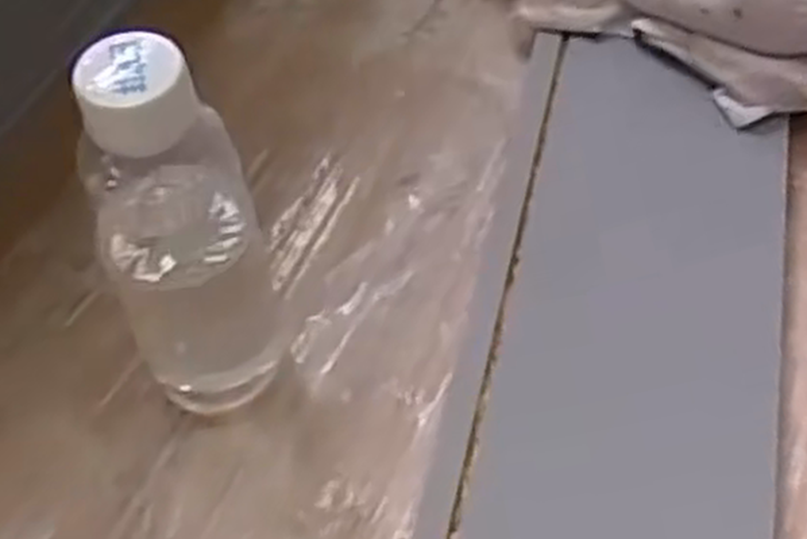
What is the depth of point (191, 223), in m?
0.339
